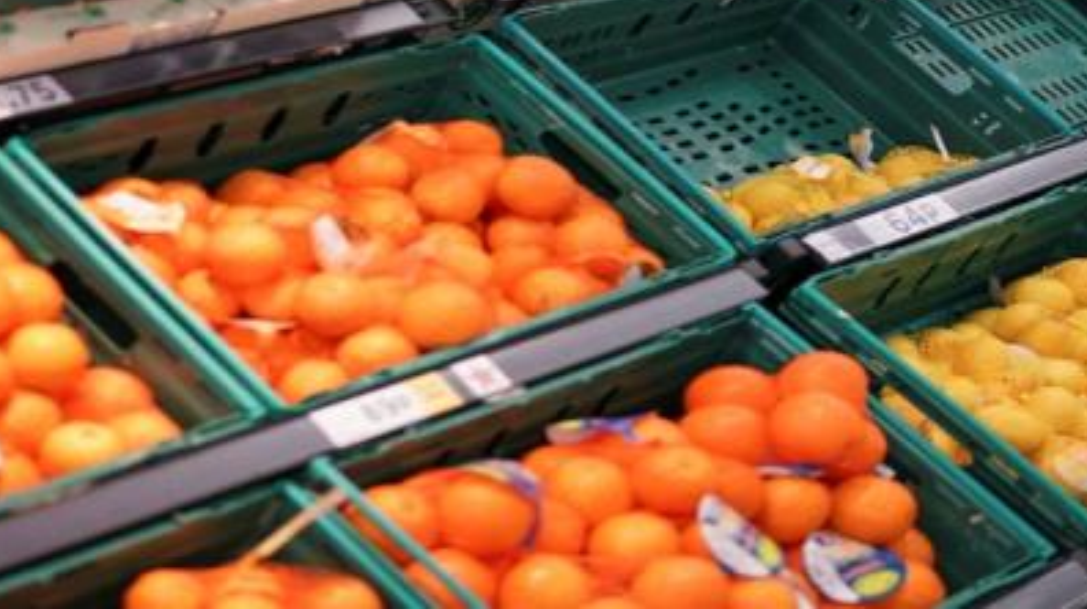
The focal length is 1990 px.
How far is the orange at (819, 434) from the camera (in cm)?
252.5
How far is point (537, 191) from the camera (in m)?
2.81
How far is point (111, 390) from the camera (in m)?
2.23
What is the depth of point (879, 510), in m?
2.54
